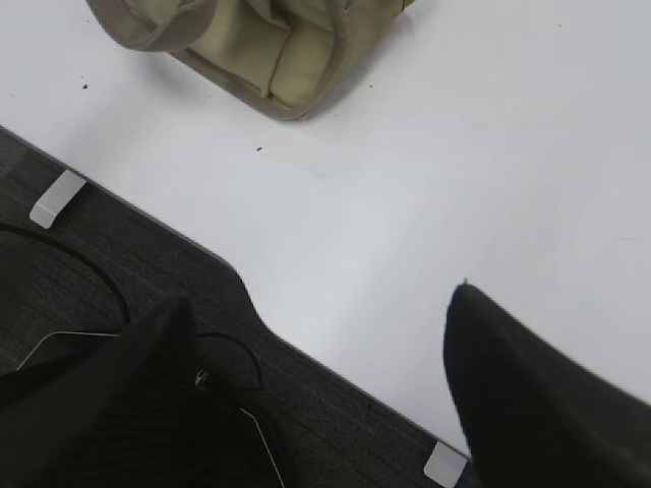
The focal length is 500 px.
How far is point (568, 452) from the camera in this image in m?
0.067

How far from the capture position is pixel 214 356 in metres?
1.084

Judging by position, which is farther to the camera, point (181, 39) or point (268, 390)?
point (268, 390)

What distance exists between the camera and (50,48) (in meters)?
0.391

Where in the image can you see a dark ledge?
(123, 276)

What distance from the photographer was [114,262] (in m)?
1.179

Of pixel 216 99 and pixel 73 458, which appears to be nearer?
pixel 73 458

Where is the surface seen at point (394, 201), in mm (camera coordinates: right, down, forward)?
(47, -17, 350)

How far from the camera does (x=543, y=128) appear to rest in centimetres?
37.7

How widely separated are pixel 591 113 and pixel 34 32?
0.437 metres

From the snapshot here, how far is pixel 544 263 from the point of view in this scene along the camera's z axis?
33.6 cm

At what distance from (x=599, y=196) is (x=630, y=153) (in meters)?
0.047

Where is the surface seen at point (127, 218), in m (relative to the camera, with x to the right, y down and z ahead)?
(-0.485, -0.018, 1.216)

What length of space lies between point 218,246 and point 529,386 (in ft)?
0.905

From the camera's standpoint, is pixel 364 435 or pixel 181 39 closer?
pixel 181 39

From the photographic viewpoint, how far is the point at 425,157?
1.197 feet

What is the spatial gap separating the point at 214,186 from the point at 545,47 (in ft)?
0.939

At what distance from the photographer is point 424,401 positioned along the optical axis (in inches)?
11.77
